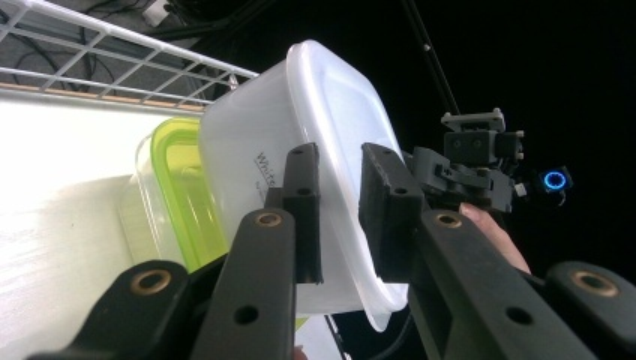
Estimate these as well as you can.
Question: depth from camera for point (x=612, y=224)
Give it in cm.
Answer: 97.7 centimeters.

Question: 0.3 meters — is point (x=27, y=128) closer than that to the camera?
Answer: Yes.

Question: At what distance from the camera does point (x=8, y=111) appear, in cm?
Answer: 13.6 centimeters.

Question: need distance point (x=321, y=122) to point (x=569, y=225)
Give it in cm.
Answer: 123.8 centimeters.

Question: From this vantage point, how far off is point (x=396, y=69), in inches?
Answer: 46.1 inches.

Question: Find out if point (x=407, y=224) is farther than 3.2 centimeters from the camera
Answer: Yes.

